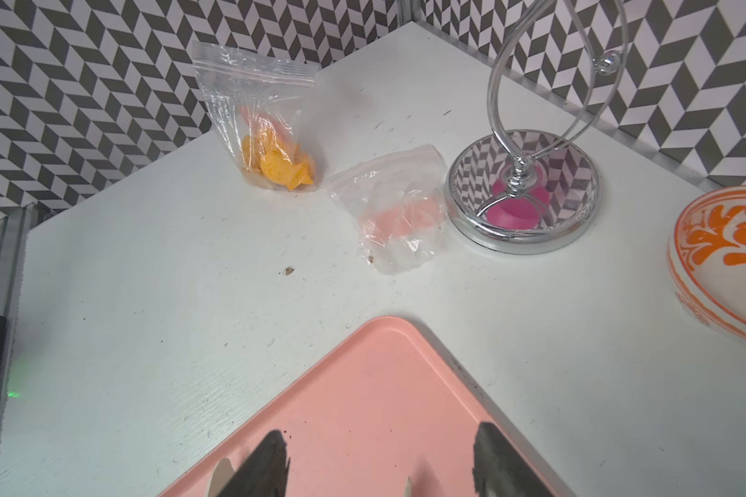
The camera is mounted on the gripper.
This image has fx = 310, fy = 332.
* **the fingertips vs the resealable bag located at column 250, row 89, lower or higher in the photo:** lower
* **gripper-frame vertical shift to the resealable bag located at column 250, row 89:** 10.0 centimetres up
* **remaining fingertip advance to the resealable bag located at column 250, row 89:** 36.5 centimetres
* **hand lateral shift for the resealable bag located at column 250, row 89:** 13.6 centimetres left
